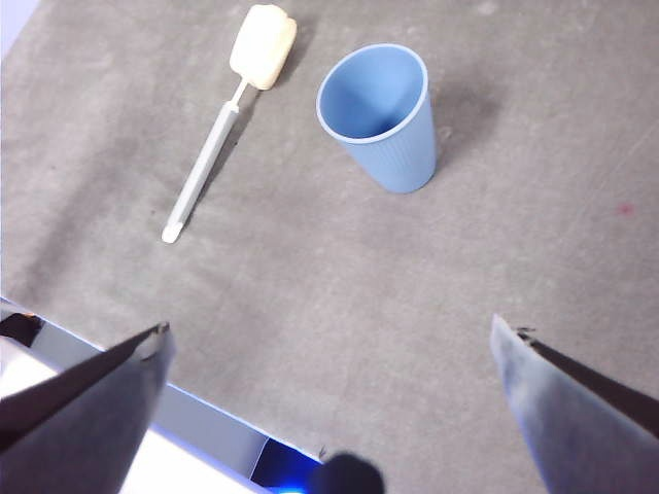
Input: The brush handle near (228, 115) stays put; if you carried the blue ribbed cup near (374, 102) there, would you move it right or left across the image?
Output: left
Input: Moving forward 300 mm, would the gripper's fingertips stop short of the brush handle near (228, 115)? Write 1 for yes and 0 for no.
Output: 1
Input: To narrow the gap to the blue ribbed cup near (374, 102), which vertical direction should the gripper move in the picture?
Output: up
